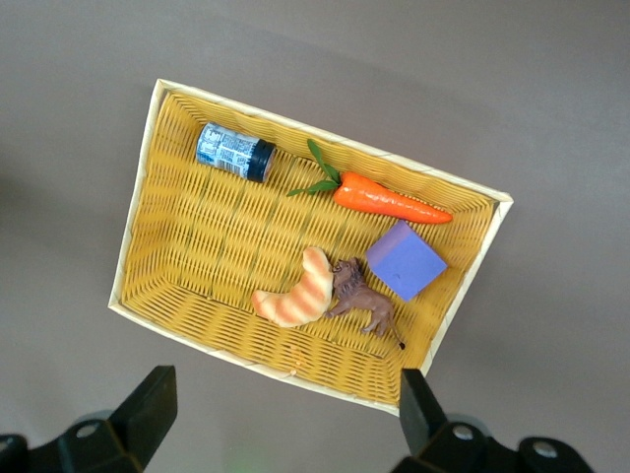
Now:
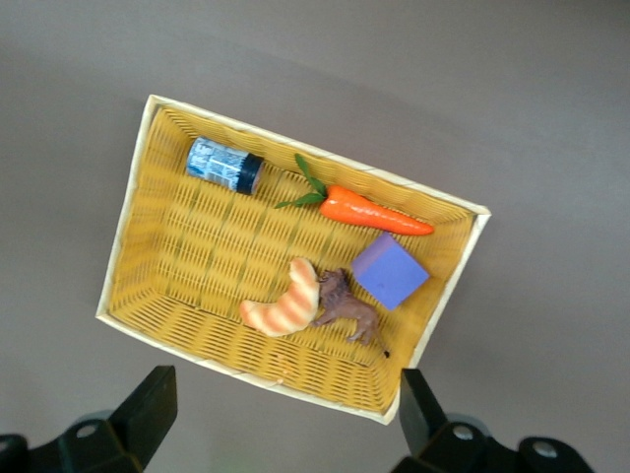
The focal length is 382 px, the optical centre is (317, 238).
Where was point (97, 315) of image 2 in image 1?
[110, 305]
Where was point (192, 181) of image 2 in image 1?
[202, 169]
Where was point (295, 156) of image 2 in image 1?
[308, 141]
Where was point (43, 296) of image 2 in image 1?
[57, 285]
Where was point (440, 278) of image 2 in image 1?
[458, 268]
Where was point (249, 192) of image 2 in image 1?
[260, 180]
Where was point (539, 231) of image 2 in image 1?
[564, 218]
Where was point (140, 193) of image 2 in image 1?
[149, 182]
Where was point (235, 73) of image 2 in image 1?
[245, 55]
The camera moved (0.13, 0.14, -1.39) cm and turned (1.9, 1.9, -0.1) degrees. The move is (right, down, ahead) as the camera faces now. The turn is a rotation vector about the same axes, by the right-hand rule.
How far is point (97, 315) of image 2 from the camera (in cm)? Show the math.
In image 1: (110, 305)
Lens distortion: small
With the camera's turn undone = (110, 305) rotated by (-1.9, -1.9, 0.1) degrees = (92, 319)
Shift in x = 92 - 97 = -5 px, too small to triangulate
Depth: about 45.3 cm
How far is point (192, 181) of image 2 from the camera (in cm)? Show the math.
In image 1: (202, 169)
Lens distortion: small
With the camera's turn undone = (202, 169) rotated by (-1.9, -1.9, 0.1) degrees = (189, 181)
Shift in x = 189 - 192 = -3 px, too small to triangulate
Depth: about 48.1 cm
